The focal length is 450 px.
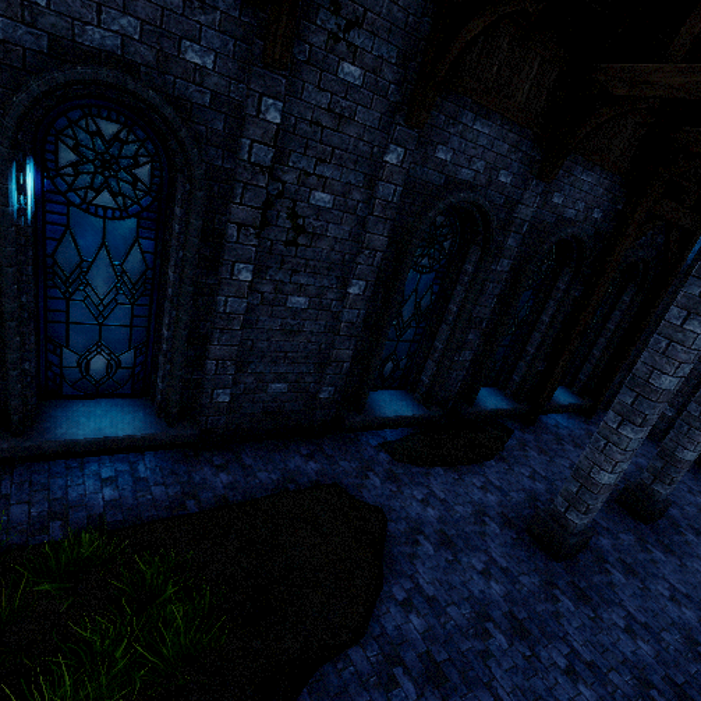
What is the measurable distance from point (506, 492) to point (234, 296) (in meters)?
6.05

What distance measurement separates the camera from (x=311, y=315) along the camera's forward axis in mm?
7033

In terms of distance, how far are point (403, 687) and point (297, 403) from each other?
443 centimetres

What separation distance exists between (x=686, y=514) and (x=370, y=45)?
10799 millimetres

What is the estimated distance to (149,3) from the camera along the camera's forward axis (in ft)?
15.0

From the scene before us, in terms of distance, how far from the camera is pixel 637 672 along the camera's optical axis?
5289 mm

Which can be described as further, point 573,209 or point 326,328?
point 573,209

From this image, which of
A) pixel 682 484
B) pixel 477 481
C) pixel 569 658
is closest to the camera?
pixel 569 658

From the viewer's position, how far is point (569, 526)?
6.72m

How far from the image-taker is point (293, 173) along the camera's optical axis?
5.93 metres

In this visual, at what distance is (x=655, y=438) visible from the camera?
41.5 ft

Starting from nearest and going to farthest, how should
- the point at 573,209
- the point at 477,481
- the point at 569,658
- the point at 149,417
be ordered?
1. the point at 569,658
2. the point at 149,417
3. the point at 477,481
4. the point at 573,209

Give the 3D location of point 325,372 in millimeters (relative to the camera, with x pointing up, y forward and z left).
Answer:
(-409, 7640, 417)

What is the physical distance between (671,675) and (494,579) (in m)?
2.43

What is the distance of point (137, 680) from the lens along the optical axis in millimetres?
3770

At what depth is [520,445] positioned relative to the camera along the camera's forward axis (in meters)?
10.2

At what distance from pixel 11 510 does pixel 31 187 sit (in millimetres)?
3634

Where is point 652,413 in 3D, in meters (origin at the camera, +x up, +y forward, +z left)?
(-0.88, 5.93, -4.18)

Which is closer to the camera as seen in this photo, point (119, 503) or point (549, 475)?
point (119, 503)

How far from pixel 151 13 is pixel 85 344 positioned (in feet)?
12.5

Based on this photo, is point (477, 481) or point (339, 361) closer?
point (339, 361)

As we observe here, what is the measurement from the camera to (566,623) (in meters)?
5.72

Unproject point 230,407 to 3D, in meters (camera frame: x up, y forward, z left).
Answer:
(-0.93, 7.09, 1.88)
